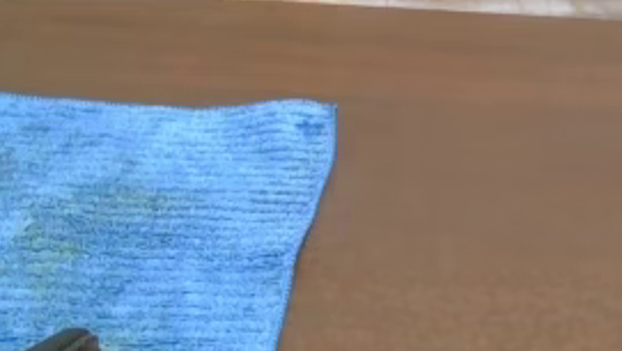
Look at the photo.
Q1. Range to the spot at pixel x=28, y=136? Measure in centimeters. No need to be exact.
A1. 45 cm.

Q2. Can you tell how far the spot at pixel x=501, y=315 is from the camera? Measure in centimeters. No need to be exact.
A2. 33 cm.

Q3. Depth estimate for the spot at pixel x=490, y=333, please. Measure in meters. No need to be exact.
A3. 0.32 m.

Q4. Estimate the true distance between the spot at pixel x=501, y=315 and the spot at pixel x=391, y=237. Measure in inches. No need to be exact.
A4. 3 in.

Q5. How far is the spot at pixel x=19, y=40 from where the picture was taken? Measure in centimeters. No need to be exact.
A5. 57 cm.

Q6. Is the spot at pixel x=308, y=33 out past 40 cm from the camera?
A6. Yes.

